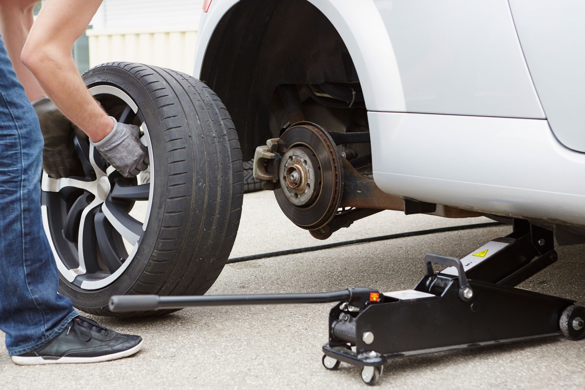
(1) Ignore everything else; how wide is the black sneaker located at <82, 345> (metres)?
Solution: approximately 0.10m
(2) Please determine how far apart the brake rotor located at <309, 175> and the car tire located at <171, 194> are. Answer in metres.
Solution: approximately 0.43m
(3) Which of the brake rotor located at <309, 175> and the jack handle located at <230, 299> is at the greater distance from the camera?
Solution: the brake rotor
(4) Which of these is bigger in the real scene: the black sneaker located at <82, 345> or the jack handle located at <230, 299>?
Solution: the jack handle
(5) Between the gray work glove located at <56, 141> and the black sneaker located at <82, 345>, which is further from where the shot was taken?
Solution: the gray work glove
